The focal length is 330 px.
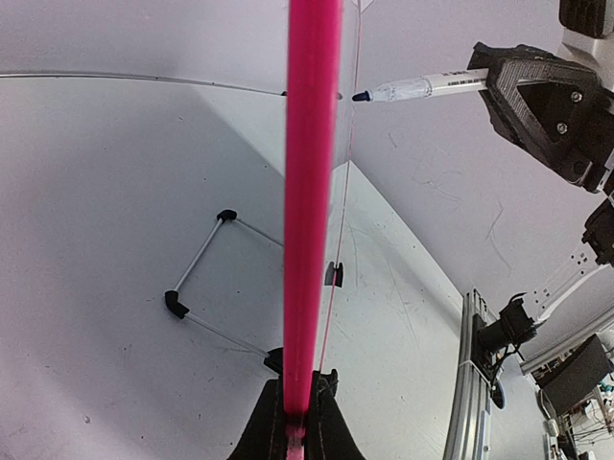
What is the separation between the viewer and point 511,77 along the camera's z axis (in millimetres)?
124

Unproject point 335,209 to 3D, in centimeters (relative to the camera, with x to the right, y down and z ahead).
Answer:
(6.6, -2.6, 58.7)

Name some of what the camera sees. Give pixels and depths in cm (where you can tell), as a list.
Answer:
- wire stand leg (193, 265)
- marker (413, 89): 12.6 cm

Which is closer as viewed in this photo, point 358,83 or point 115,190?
point 115,190

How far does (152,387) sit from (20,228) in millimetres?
166

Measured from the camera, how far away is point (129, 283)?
0.247 m

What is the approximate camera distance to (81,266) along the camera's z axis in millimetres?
223

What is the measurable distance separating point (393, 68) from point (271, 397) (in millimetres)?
847

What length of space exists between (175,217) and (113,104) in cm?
19.5

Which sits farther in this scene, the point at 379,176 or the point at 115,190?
the point at 379,176

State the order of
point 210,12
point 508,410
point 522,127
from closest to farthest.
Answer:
1. point 522,127
2. point 210,12
3. point 508,410

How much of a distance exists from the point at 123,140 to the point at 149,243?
0.489ft

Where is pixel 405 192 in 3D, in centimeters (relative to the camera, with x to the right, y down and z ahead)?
(27.6, -8.3, 81.5)

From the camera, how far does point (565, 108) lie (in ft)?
0.446

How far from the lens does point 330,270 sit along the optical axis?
449 millimetres

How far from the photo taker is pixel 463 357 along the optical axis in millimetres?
543

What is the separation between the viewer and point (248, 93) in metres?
0.686

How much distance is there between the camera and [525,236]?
67.9 centimetres
